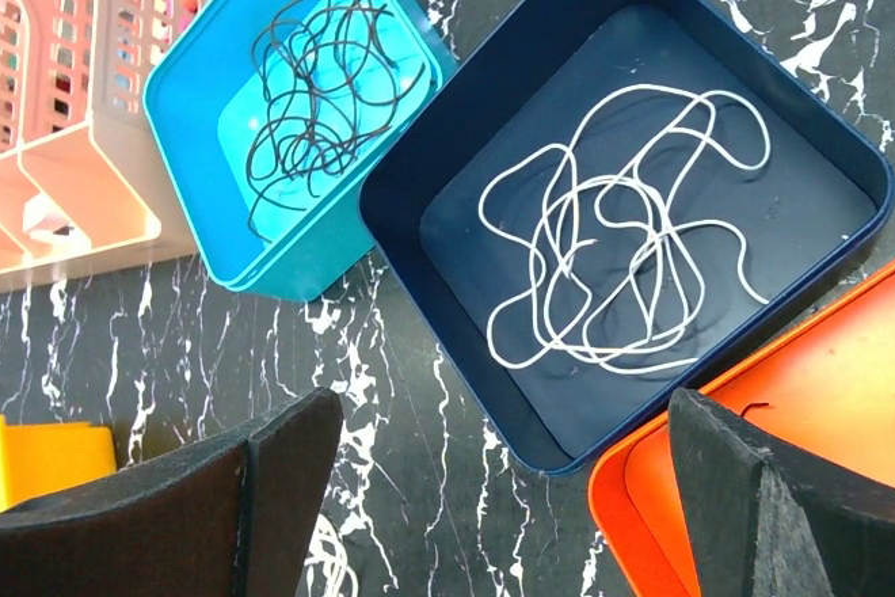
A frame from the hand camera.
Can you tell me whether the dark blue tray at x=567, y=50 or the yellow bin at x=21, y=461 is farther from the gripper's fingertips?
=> the yellow bin
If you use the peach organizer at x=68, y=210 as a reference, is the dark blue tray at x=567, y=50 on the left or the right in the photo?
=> right
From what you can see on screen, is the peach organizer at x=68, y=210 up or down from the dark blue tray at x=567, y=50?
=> down
